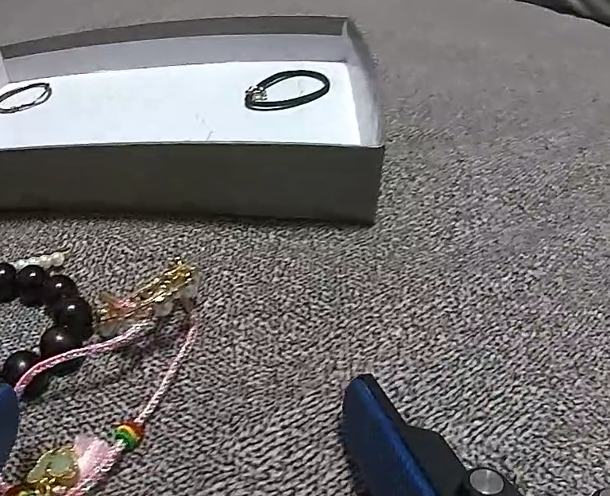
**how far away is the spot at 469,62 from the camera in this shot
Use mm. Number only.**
378

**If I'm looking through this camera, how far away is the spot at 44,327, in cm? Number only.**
15.5

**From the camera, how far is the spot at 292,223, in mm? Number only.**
208

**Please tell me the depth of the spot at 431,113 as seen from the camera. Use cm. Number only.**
29.6

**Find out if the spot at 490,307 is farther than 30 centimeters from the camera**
Nope

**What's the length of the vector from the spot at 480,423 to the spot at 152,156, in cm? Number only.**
15.5

